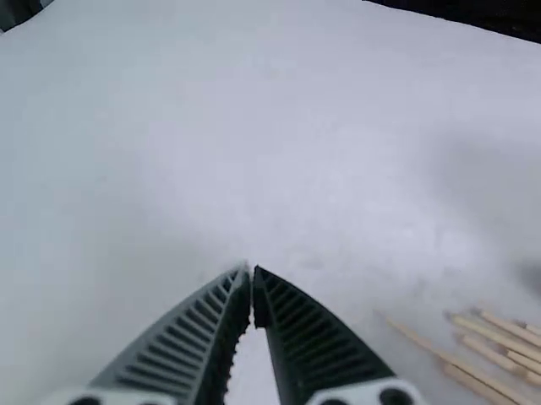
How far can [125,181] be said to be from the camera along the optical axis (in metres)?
0.286

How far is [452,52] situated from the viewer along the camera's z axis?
36.1 cm

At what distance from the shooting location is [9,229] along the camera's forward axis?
26.6 centimetres

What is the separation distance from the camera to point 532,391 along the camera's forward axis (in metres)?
0.196

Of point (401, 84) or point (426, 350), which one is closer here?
point (426, 350)

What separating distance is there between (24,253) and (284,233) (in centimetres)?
17.3

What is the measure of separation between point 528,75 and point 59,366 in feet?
1.391

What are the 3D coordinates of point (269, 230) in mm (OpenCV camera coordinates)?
(-1, 19, 258)

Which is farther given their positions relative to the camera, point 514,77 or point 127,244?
point 514,77

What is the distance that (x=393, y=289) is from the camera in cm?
23.2

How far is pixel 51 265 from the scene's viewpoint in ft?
0.817

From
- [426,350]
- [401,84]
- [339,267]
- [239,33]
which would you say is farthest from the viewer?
[239,33]

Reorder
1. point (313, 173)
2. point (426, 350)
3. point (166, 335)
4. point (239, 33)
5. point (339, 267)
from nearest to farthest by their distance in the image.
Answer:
point (166, 335) < point (426, 350) < point (339, 267) < point (313, 173) < point (239, 33)

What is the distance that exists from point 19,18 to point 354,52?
1.186 ft

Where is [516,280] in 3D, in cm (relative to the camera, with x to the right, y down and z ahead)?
(15.0, 4.7, 23.3)

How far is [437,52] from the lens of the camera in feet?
1.187

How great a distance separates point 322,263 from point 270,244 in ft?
0.118

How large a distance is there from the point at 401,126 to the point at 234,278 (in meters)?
0.236

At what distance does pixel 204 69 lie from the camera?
1.174ft

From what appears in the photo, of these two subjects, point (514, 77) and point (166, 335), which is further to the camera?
point (514, 77)

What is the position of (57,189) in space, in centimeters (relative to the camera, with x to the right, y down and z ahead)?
(-15.8, -1.0, 28.4)

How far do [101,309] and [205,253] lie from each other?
0.228 ft

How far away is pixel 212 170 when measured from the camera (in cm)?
28.9
